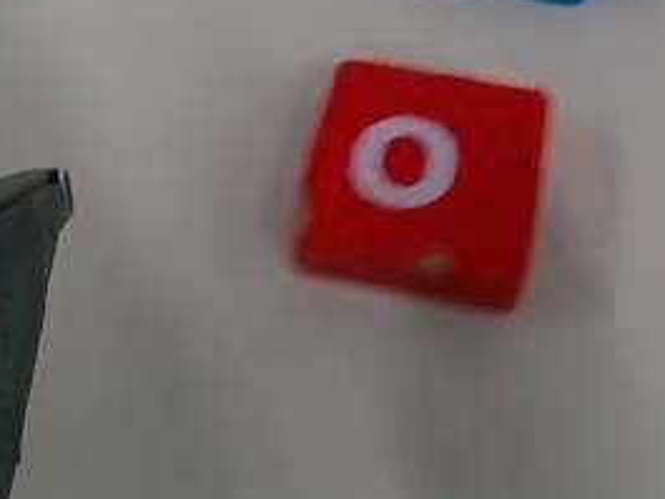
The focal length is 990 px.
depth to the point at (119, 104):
159 mm
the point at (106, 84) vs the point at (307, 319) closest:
the point at (307, 319)
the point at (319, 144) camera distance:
137 mm
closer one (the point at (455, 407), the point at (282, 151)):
the point at (455, 407)
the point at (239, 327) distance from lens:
139 mm
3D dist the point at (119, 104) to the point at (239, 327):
45 mm
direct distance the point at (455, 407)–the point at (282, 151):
48 mm
